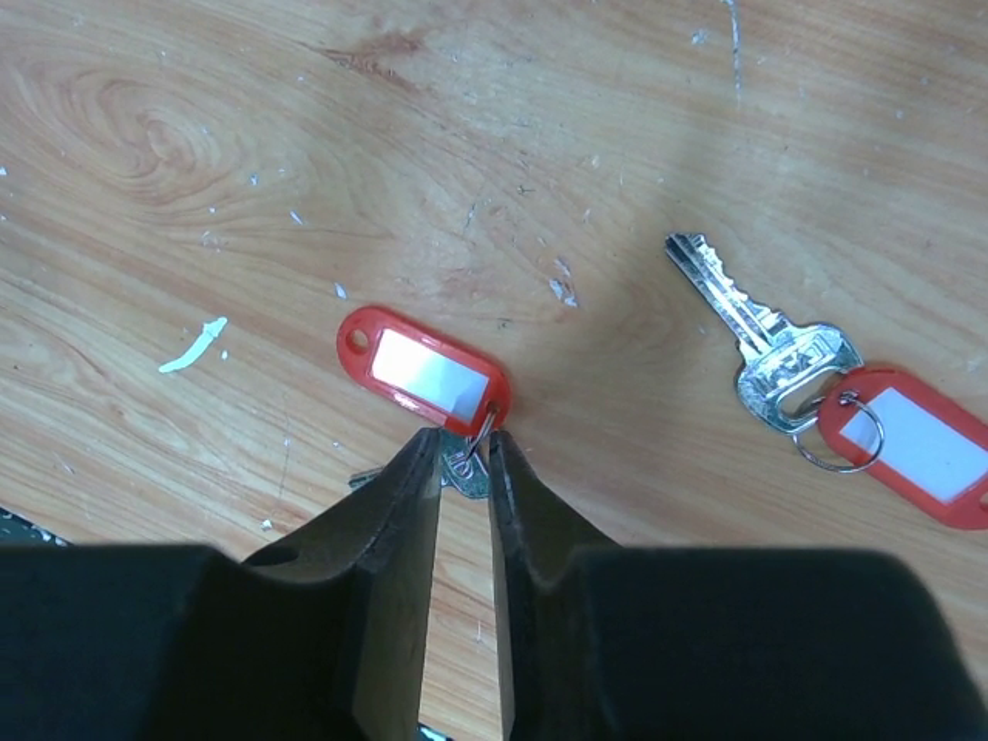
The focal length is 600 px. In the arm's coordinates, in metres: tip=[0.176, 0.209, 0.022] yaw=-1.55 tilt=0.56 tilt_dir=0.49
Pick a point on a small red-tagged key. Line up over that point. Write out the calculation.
Small red-tagged key: at (409, 363)
Spot straight below the gripper: (474, 429)
Error right in the image ≈ -0.017 m
Error up in the image ≈ 0.016 m
Image right, in the arm's axes = (cos(yaw), sin(yaw)) = (cos(-1.55), sin(-1.55)) = (0.021, -1.000)
Image up, in the arm's axes = (-sin(yaw), cos(yaw)) = (1.000, 0.021)
Move = error right · image right + error up · image up = -0.017 · (0.021, -1.000) + 0.016 · (1.000, 0.021) = (0.016, 0.017) m
New position = tip + move = (0.176, 0.209) + (0.016, 0.017) = (0.192, 0.226) m
Length of the move = √(0.016² + 0.017²) = 0.023 m
Already lined up (within 0.02 m)? 0.023 ≥ 0.02, so no
